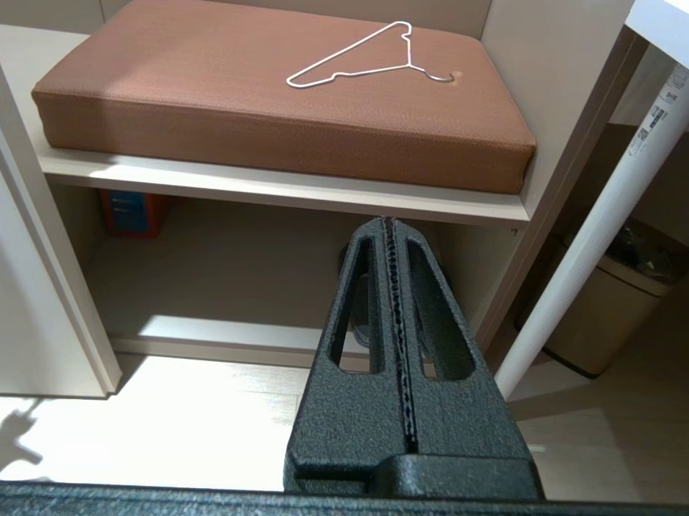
* **depth reading for the spot at (36, 164):** 54.7cm
* **measured distance the spot at (165, 454) to the spot at (157, 210):** 51.3cm
* **the spot at (165, 454) depth (from camera):** 76.4cm
* **3D distance between the spot at (368, 88) and the spot at (309, 23):** 27.4cm
* **the spot at (171, 30) → the spot at (36, 164) length:** 33.9cm
* **the spot at (171, 30) camera depth:** 74.6cm
* **depth to the spot at (368, 88):** 67.6cm
